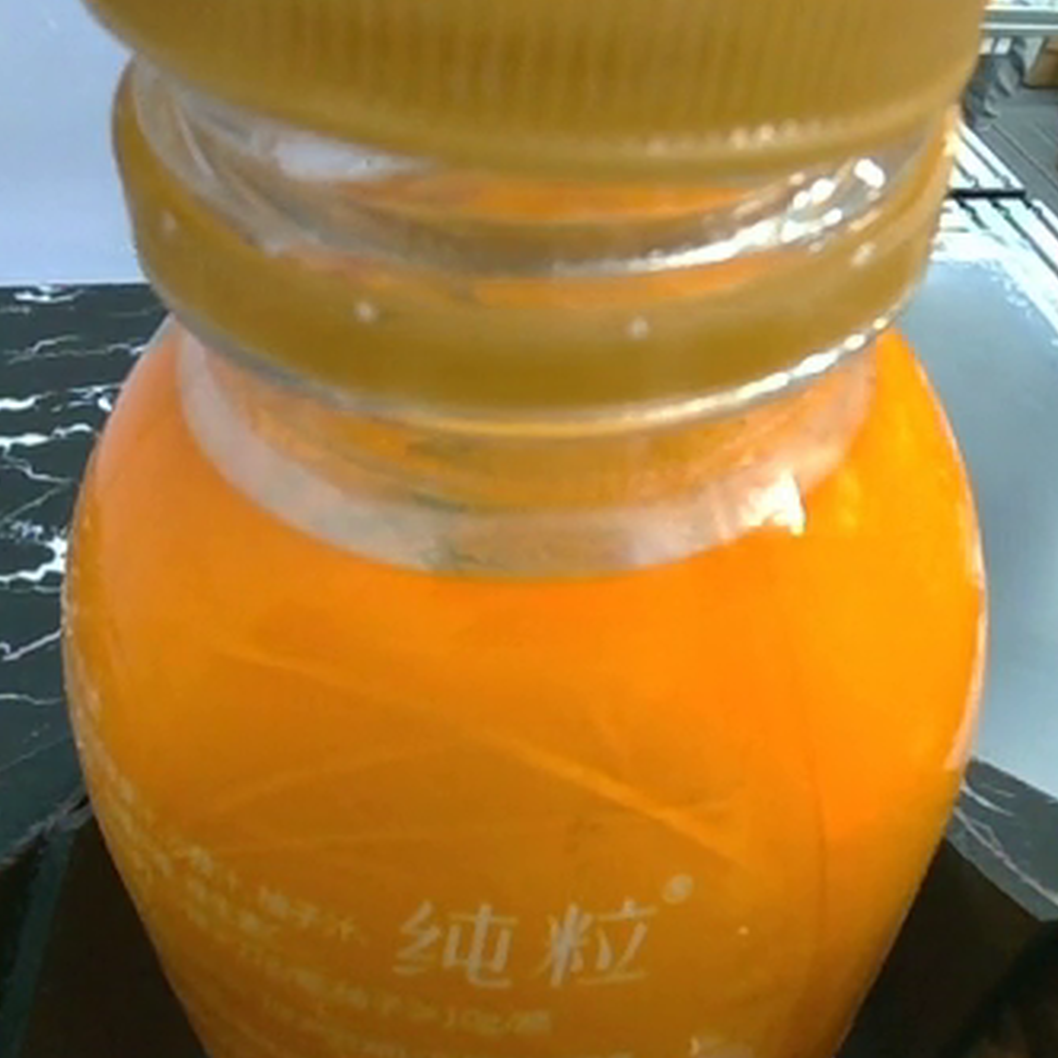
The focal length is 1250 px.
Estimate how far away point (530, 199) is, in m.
0.053
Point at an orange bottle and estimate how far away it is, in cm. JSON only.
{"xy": [527, 594], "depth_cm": 6.5}
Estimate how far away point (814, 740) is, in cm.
7.2
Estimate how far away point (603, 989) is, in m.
0.075
